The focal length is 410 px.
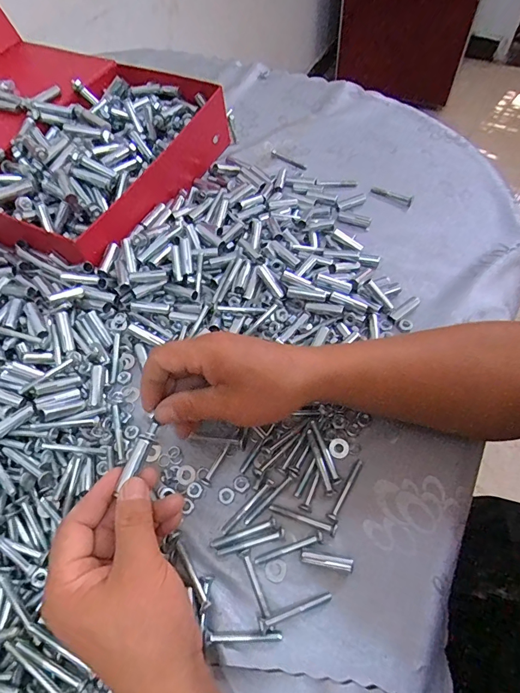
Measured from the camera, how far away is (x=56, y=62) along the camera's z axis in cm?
60.8

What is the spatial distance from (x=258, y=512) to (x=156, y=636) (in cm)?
12.7

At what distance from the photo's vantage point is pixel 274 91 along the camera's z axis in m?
0.66

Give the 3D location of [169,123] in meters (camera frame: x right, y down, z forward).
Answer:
(-0.118, -0.291, 0.532)

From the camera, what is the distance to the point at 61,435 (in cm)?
36.1

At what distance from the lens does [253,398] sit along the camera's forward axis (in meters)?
0.30

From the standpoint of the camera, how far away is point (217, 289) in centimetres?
43.3

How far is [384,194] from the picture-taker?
51.7cm

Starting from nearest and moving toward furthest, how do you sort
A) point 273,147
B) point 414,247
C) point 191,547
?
point 191,547 < point 414,247 < point 273,147

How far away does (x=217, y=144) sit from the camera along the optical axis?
558mm

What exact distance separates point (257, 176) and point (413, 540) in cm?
45.0

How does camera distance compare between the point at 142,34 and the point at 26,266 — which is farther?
the point at 142,34

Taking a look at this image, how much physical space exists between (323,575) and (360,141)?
0.55 meters

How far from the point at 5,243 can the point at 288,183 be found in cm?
35.8

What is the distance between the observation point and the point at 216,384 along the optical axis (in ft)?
0.99

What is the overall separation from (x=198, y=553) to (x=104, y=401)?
164mm

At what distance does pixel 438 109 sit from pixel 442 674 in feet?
7.06

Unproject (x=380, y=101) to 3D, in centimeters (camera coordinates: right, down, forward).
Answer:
(18.4, -37.4, 61.9)

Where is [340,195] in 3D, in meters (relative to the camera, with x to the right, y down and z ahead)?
(0.102, -0.192, 0.517)

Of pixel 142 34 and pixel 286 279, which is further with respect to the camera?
pixel 142 34

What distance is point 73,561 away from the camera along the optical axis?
0.799 feet

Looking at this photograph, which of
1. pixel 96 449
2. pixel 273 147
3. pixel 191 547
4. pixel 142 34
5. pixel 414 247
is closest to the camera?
pixel 191 547

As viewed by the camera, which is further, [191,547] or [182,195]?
[182,195]
